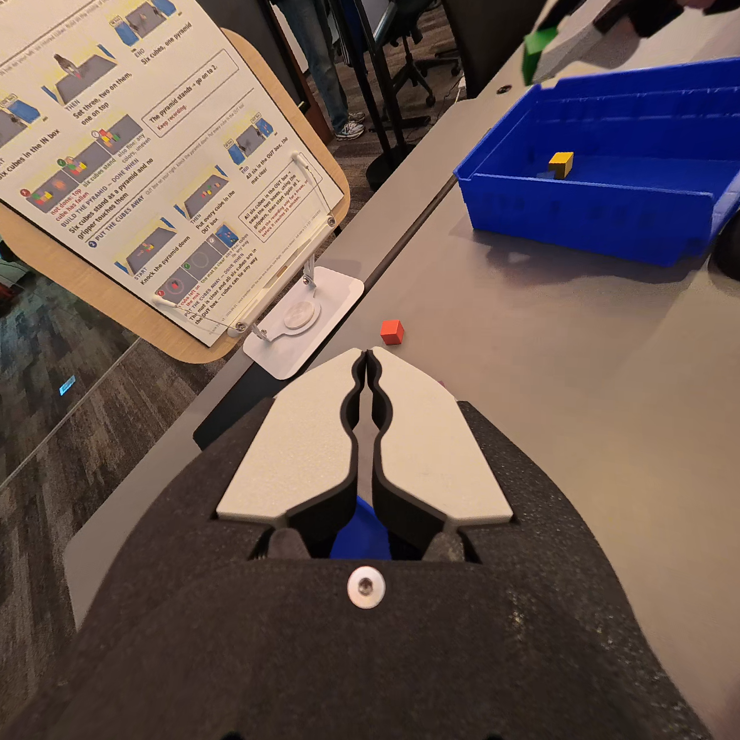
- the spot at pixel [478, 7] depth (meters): 0.916
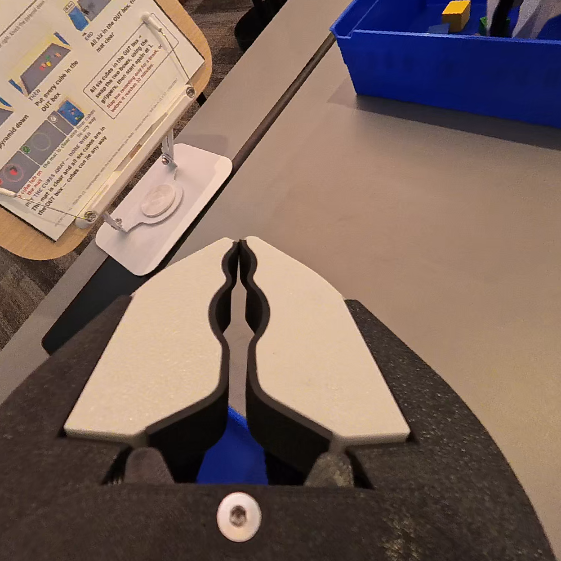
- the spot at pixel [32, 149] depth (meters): 0.337
